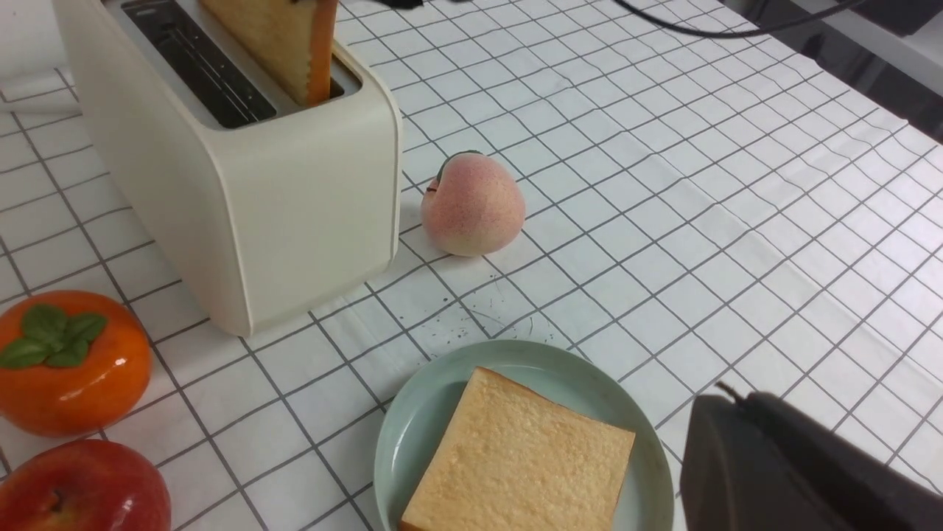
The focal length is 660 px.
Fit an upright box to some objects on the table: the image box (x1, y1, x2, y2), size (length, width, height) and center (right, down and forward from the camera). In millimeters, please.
1. pink peach: [421, 151, 525, 257]; [74, 54, 80]; [-2, -33, 518] mm

